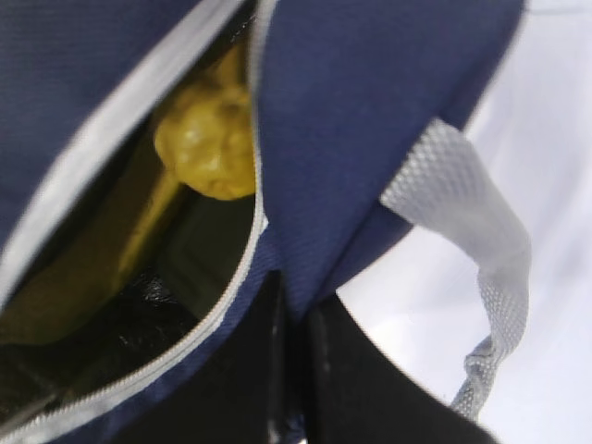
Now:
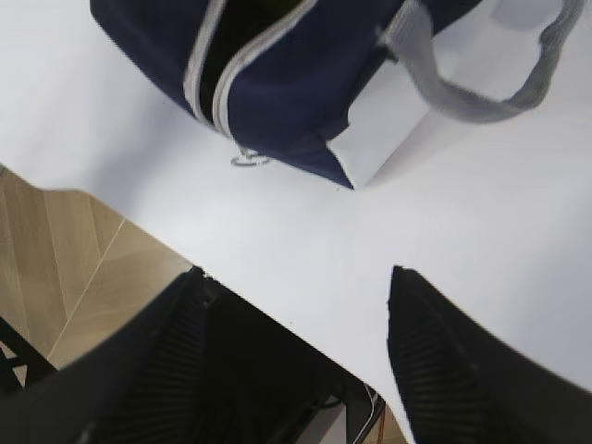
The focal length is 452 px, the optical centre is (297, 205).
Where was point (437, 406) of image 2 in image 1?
on the gripper
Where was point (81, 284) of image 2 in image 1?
out of view
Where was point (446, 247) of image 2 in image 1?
out of view
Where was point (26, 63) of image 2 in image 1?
out of view
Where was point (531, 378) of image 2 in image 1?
on the gripper
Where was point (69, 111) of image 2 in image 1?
out of view
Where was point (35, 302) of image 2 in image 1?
out of view
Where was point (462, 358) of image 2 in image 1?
on the gripper
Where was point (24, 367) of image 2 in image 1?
out of view
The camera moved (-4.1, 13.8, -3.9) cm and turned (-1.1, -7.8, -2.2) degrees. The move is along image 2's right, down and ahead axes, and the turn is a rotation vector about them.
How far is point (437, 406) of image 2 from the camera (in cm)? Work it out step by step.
In image 1: it moves with the camera, so can't triangulate
Depth ≈ 8.7 cm
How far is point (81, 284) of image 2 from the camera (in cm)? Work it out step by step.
In image 1: out of view, so can't triangulate
Depth ≈ 129.3 cm
